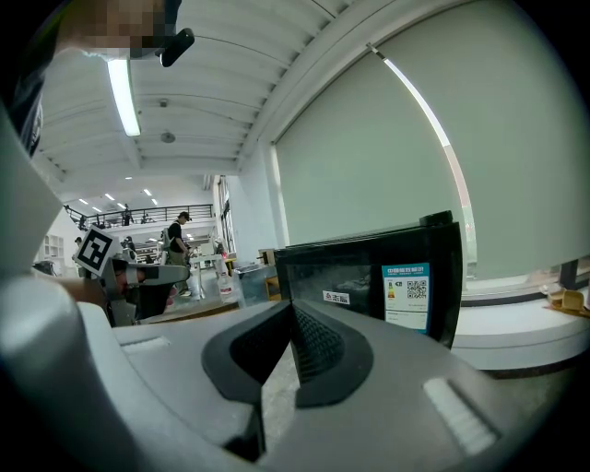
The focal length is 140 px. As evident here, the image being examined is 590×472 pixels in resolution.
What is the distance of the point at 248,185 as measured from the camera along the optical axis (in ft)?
8.307

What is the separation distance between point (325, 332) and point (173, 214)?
6.054m

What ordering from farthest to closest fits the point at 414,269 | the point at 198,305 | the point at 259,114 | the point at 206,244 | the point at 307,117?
the point at 206,244 → the point at 198,305 → the point at 259,114 → the point at 307,117 → the point at 414,269

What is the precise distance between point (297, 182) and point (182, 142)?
2205 mm

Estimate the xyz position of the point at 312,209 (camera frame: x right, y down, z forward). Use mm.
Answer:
(211, -269, 1589)

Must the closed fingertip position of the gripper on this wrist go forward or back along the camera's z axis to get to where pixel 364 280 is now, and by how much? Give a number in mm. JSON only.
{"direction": "forward", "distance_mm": 129}

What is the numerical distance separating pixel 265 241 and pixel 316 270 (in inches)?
75.58

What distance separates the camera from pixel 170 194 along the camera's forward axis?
4036 mm

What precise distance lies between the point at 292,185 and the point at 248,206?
1.161 m

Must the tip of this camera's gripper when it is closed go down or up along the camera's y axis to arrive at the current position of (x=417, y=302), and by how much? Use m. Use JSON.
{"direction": "down", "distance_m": 0.061}

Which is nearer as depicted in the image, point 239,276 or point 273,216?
point 239,276

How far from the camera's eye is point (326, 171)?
4.496 ft

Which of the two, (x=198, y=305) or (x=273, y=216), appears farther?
(x=198, y=305)

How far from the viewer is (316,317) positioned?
0.079 metres

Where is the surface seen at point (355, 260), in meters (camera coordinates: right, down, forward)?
(0.115, 0.051, 0.246)

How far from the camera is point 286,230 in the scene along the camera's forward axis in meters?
1.986

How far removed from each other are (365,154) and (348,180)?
0.888 feet

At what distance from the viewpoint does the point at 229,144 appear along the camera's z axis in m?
2.285

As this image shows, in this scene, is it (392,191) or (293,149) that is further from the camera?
(293,149)

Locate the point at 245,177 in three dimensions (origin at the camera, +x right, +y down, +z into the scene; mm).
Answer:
(-962, -1114, 2615)

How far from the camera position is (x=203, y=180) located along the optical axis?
4.689 metres

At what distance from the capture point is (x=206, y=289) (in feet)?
9.236

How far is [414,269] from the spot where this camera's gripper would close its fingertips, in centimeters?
20.7

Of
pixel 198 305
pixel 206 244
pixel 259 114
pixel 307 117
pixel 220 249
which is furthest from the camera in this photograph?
pixel 220 249

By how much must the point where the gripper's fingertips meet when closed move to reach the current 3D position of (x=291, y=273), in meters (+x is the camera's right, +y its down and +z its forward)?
(0.002, 0.056, 0.263)

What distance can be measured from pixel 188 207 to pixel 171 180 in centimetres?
128.9

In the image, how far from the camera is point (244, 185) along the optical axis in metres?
2.679
